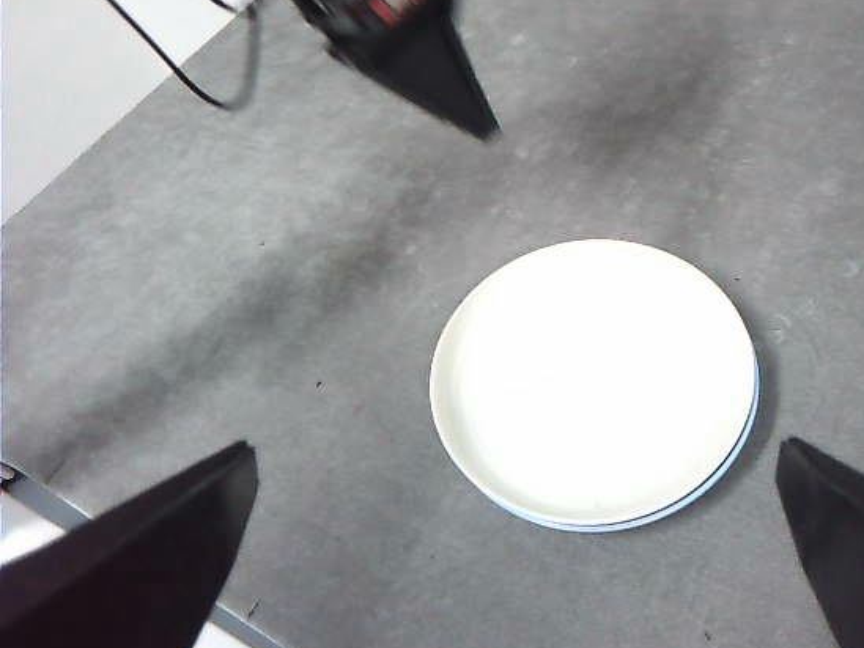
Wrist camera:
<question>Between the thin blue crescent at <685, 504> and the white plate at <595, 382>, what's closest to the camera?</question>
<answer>Closer: the thin blue crescent</answer>
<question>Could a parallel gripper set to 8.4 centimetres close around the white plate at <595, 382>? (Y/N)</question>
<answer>N.</answer>
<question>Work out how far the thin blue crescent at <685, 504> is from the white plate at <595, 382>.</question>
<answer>The distance is about 10.5 centimetres.</answer>
